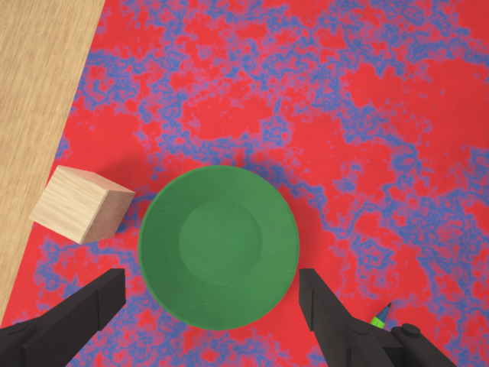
Hand cam up/down from the gripper's centerline for the block: Up
fingertip move to the spot at (29, 303): Left by 21.0cm, down by 8.2cm, forward by 12.4cm
the block horizontal side vs hand: Left
L/R of the spot at (441, 99) w.r.t. gripper: Right
depth of the plate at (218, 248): 24.9cm
Fingers up or down in cam image for the spot at (441, 99): Up
